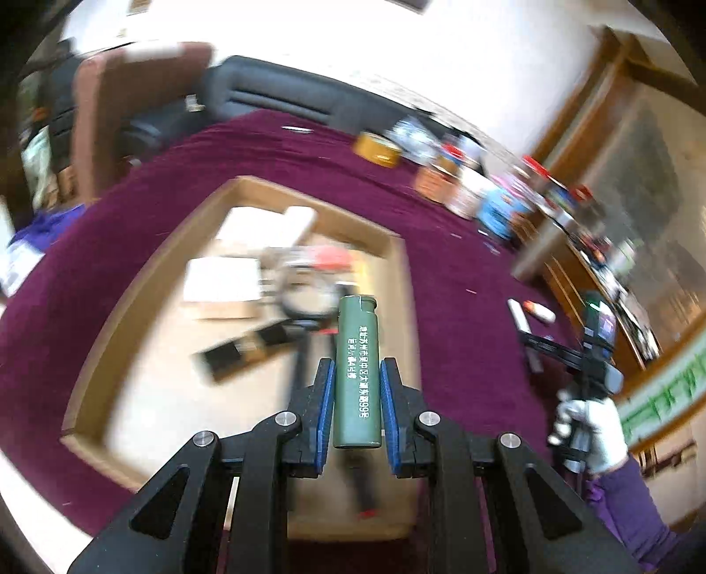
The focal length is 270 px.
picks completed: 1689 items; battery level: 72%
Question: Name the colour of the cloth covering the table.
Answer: dark purple

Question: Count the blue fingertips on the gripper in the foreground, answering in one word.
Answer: two

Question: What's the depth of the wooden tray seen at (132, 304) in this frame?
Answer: 132 millimeters

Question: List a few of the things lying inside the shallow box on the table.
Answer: white blocks, a dark ring, a black cylinder

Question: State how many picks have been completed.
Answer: 1689 items

